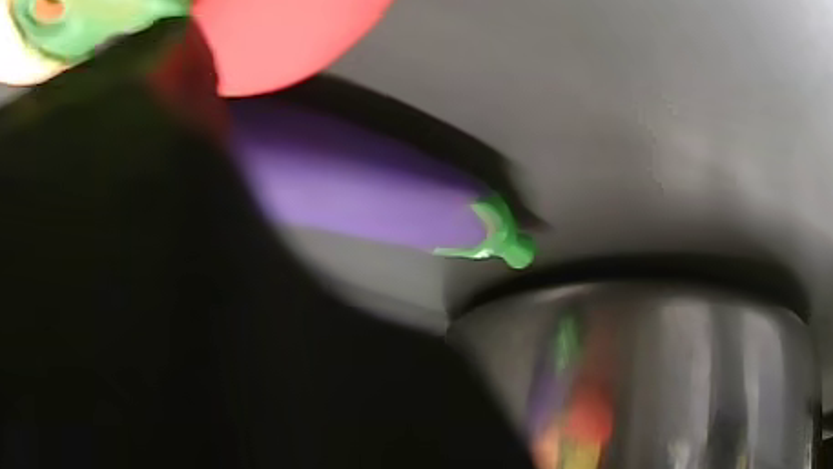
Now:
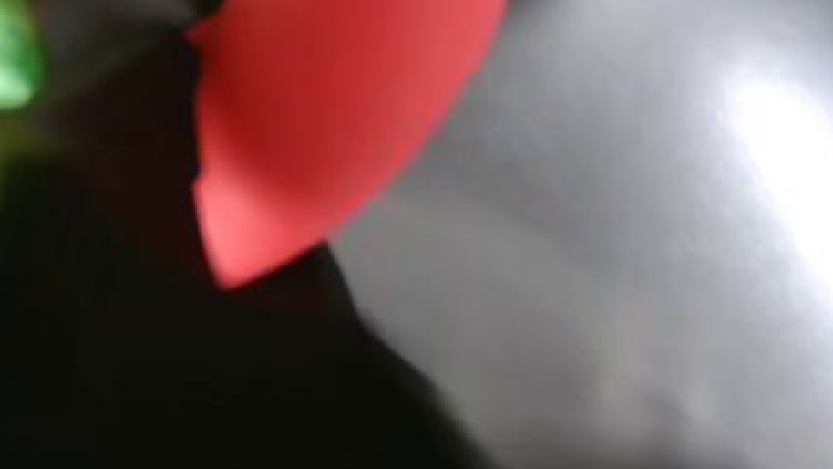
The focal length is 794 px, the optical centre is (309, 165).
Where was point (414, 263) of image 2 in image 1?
[490, 10]
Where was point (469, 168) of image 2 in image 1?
out of view
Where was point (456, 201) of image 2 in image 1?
out of view
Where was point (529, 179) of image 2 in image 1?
out of view
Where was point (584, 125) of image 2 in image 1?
out of view
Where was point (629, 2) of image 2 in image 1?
out of view
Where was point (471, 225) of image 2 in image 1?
out of view
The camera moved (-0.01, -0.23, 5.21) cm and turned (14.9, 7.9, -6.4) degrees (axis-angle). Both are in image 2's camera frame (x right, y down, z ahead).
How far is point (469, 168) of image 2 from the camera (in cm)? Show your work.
Same point in image 1: out of view, so can't triangulate
Depth by eye ≈ 12.7 cm
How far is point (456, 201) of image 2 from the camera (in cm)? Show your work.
Same point in image 1: out of view, so can't triangulate
Depth by eye ≈ 13.2 cm
